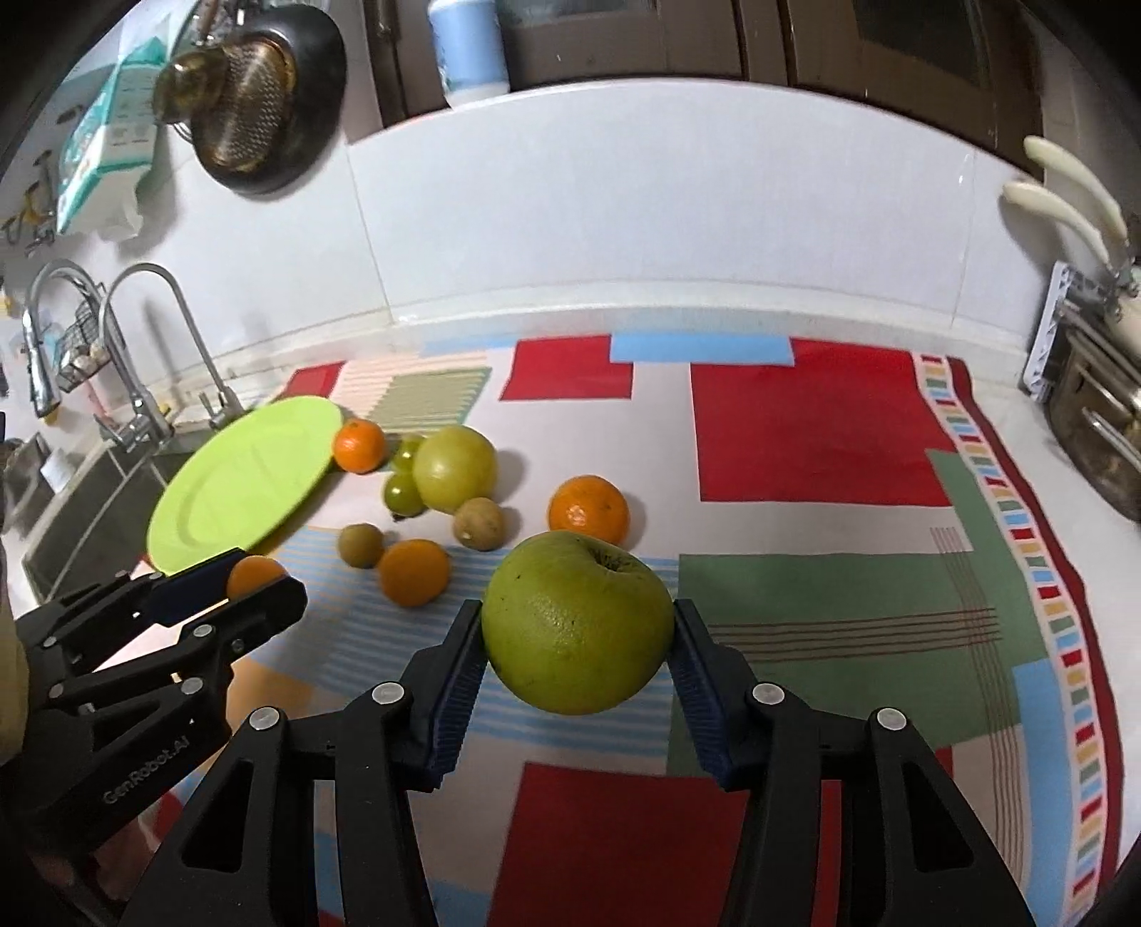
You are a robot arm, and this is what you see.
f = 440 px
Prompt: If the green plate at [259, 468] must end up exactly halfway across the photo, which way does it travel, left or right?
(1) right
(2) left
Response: 1

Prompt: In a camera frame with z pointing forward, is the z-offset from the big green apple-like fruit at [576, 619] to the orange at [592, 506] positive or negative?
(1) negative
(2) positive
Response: 2

